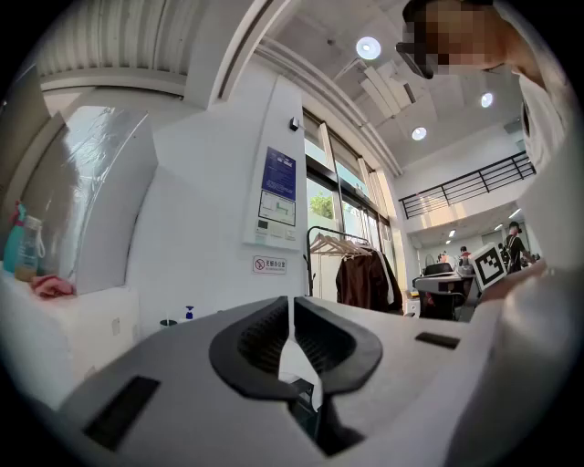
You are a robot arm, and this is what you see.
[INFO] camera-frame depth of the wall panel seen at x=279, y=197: 1.01 metres.
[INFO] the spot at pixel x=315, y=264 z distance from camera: 1.39 metres.
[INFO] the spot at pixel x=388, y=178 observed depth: 4.22 metres.
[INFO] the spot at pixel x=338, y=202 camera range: 2.06 metres.
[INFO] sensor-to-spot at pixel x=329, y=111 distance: 2.59 metres.
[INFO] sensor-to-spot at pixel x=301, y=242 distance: 1.03 metres.
